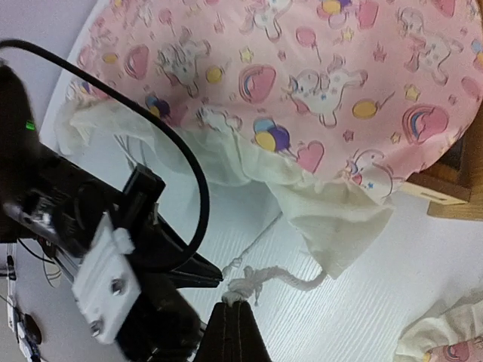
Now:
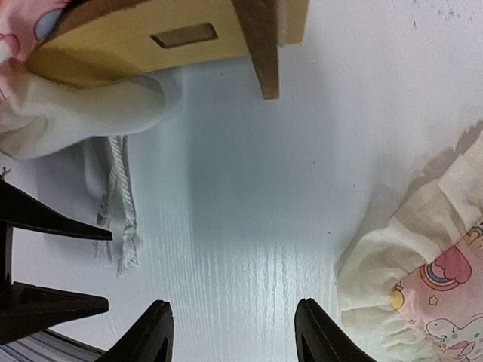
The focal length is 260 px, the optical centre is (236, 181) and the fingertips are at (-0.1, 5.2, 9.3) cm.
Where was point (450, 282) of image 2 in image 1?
[456, 358]
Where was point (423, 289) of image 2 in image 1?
[441, 358]
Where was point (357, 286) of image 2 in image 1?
[410, 343]
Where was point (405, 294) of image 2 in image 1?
[432, 356]
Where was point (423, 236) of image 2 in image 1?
[453, 330]
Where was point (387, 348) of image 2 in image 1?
out of view
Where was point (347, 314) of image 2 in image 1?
[397, 357]
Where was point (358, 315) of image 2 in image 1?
[401, 360]
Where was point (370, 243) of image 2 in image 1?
[426, 323]
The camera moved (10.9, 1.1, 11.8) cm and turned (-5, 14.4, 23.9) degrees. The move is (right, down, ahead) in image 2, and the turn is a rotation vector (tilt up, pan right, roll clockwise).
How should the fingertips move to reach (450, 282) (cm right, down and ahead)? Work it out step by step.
Match in image 1: (456, 358)
Lens distortion: too large to triangulate
Estimated depth ≈ 10.3 cm
Right of the camera ≈ 12.0 cm
Down from the camera ≈ 5.7 cm
From the fingertips = (right, down, depth) - fingertips = (12.0, 5.7, 10.3) - (-0.1, 5.2, 9.3) = (12.1, 0.5, 1.0) cm
Would the fingertips close on that exact spot? no
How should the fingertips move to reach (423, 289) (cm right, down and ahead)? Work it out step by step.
Match in image 1: (441, 358)
Lens distortion: too large to triangulate
Estimated depth ≈ 11.4 cm
Right of the camera ≈ 10.8 cm
Down from the camera ≈ 6.3 cm
From the fingertips = (right, down, depth) - fingertips = (10.8, 6.3, 11.4) - (-0.1, 5.2, 9.3) = (10.9, 1.1, 2.1) cm
Would the fingertips close on that exact spot? no
